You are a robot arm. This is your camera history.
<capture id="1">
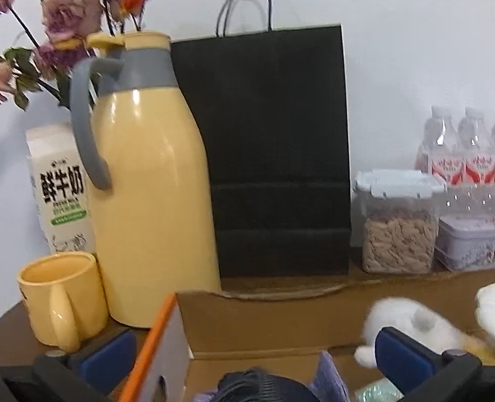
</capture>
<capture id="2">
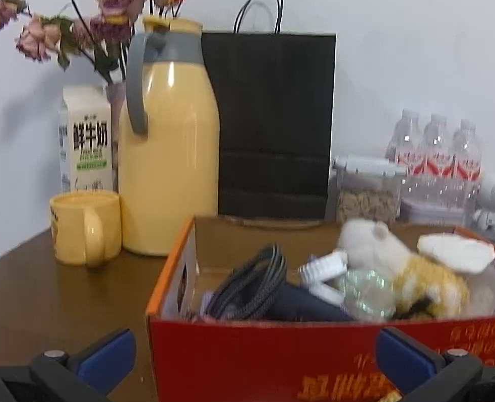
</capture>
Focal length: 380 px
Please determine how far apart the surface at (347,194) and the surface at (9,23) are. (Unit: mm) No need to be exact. ~828 millimetres
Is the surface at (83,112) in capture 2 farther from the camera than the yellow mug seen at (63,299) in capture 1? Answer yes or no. yes
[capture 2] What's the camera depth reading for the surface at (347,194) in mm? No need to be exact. ~585 millimetres
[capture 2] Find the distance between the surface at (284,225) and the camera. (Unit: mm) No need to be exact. ~414 millimetres
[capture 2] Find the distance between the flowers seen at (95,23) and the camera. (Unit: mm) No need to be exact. ~475 millimetres
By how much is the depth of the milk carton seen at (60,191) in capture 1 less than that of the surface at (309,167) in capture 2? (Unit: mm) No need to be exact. 133 millimetres
